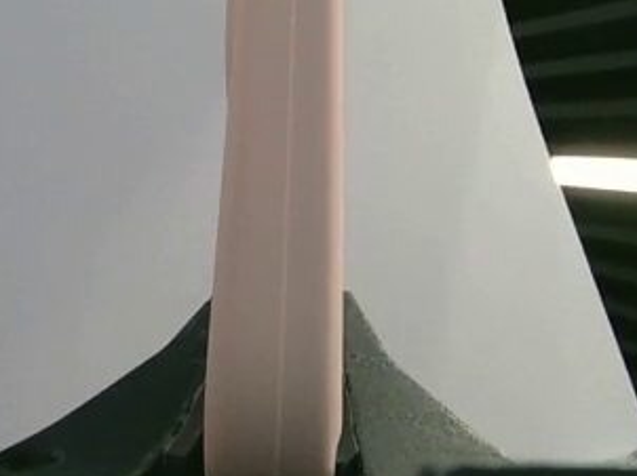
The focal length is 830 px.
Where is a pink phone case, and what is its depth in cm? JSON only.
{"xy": [275, 333], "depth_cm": 8.5}
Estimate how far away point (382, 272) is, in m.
0.937
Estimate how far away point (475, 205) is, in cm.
97.5
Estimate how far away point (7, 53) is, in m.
0.773
